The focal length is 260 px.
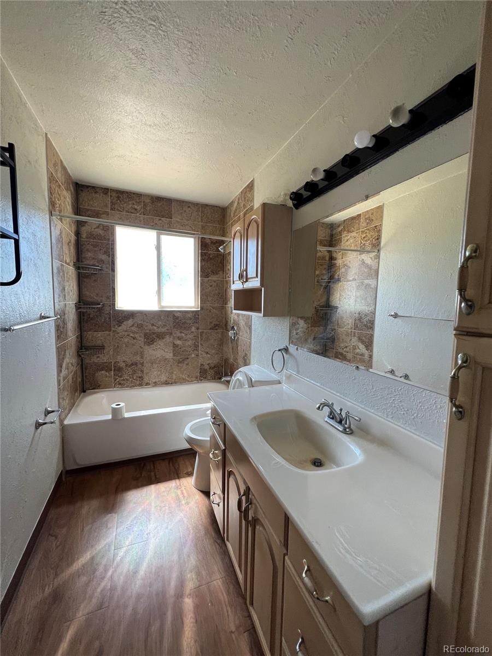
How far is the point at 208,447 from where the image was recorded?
5.99ft

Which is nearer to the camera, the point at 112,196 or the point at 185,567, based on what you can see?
the point at 185,567

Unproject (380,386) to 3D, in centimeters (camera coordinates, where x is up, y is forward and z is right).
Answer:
(-25, 111, 58)

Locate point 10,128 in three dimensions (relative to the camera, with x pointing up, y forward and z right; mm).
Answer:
(1011, 1306, -1193)

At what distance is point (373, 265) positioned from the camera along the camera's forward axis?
1.15 m

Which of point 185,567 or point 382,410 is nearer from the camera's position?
point 382,410

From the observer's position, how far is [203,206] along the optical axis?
3010mm

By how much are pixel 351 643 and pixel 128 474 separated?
212 cm

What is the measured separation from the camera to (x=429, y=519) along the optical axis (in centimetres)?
72

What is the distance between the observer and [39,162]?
169 cm

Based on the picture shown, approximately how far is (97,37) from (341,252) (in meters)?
1.44

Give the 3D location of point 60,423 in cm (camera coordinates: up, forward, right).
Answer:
(-76, 204, -147)

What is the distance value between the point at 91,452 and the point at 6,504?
0.99m

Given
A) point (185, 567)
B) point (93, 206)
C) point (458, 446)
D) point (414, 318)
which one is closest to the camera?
point (458, 446)

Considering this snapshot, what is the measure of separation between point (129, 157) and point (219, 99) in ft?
3.27

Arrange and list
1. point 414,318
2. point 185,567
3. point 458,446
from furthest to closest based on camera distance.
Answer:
point 185,567, point 414,318, point 458,446

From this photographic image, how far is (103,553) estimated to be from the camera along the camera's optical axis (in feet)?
4.84

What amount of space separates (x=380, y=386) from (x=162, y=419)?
6.29 feet

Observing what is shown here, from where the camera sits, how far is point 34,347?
5.06ft

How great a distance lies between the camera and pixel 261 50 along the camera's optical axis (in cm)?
115

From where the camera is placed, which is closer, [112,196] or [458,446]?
[458,446]

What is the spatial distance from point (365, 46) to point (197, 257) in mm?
2301

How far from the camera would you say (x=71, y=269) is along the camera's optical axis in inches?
93.7
